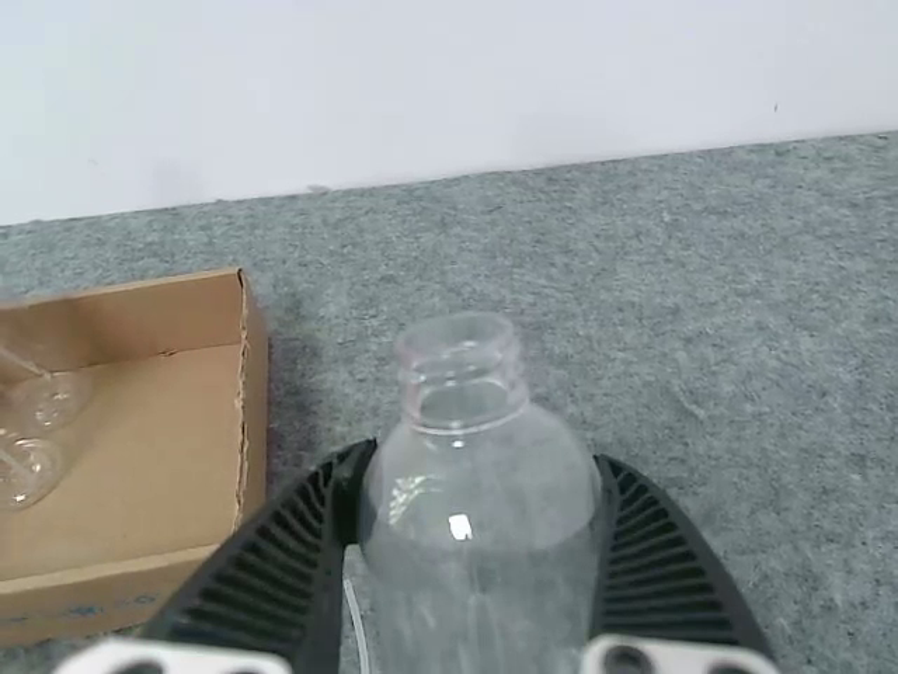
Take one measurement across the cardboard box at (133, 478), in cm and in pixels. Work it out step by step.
True size ≈ 16.4 cm
Opposite edges: (133, 284), (133, 624)
Apparent size = 624 - 284 = 340 px
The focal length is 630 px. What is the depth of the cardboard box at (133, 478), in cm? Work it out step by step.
Distance = focal length × true size / apparent size = 630 × 16.4 / 340 = 30.4 cm
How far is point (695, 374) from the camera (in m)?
0.350
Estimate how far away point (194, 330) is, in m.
0.354
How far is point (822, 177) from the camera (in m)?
0.465
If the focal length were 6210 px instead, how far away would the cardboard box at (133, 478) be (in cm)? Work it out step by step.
Distance = focal length × true size / apparent size = 6210 × 16.4 / 340 = 299.5 cm
